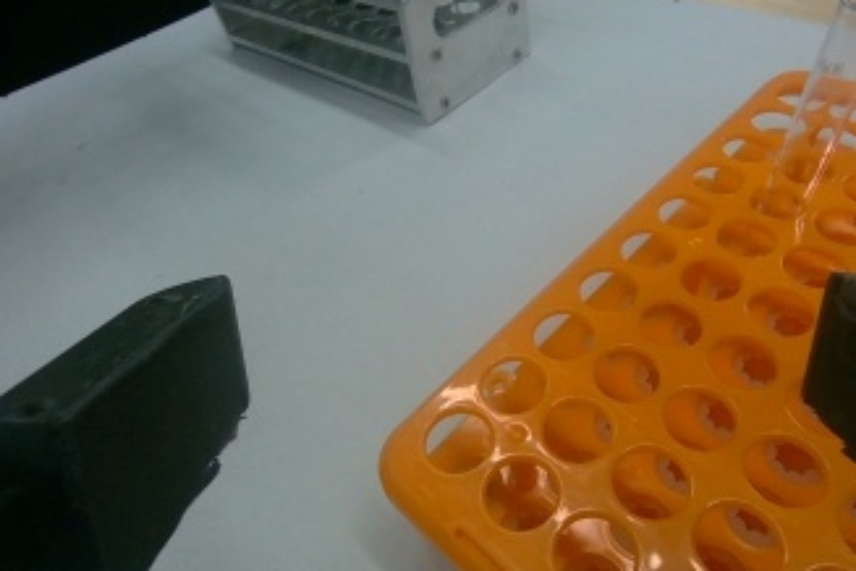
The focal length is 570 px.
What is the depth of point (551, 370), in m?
0.162
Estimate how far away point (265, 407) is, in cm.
22.9
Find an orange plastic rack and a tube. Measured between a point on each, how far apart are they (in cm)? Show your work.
Orange plastic rack: at (621, 470), depth ≈ 14.2 cm
Tube: at (804, 163), depth ≈ 18.8 cm
Gap in the image plane ≈ 11.4 cm
Depth gap = 18.8 - 14.2 = 4.6 cm
Total distance = √(gap in the image plane² + depth gap²) = √(11.4² + 4.6²) = 12.3 cm
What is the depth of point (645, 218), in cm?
19.9
